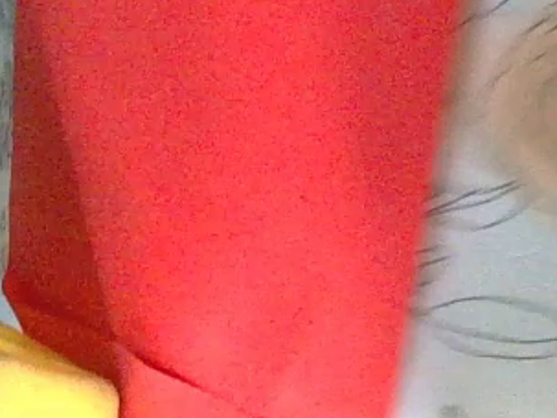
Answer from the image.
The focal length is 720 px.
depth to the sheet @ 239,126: 12.0 cm
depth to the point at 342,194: 10.9 cm
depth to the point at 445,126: 9.9 cm
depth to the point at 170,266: 13.1 cm
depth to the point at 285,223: 11.6 cm
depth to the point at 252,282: 12.0 cm
